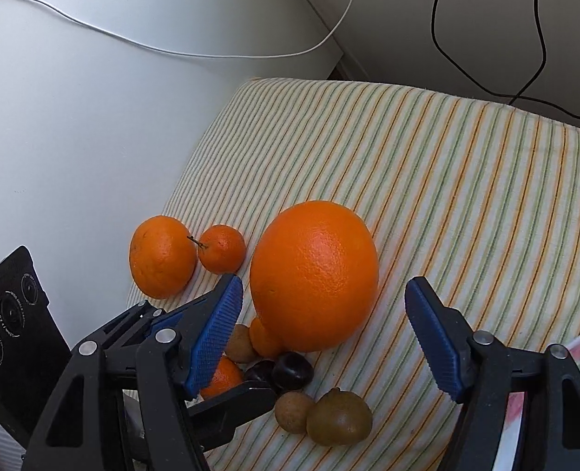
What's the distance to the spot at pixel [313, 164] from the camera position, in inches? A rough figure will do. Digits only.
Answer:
8
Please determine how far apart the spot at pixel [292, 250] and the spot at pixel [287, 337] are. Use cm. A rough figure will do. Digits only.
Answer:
4
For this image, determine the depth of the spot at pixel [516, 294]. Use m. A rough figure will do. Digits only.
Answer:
0.10
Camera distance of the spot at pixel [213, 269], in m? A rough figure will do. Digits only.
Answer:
0.20
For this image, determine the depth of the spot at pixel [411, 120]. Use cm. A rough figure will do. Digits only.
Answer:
16
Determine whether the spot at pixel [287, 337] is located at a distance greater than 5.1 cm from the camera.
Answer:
yes
